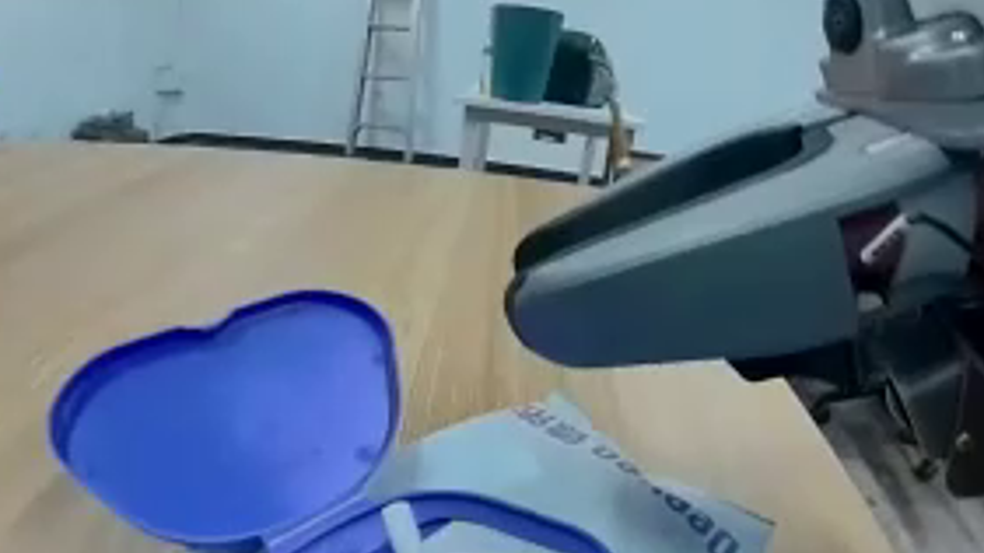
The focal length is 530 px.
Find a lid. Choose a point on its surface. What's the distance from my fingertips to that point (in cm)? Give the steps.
Where the fingertips would meet: pixel (456, 546), depth ≈ 11.0 cm
Lid: pixel (225, 432), depth ≈ 15.0 cm
Ahead = object depth - fingertip depth = 15.0 - 11.0 = 4.0 cm
Right of the fingertips ≈ -6.6 cm
Down from the fingertips ≈ -1.5 cm
Straight-line distance = √(ahead² + right² + down²) = √(4.0² + (-6.6)² + (-1.5)²) = 7.9 cm
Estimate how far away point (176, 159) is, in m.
0.637
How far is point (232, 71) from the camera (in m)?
3.836
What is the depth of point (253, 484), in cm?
14.0
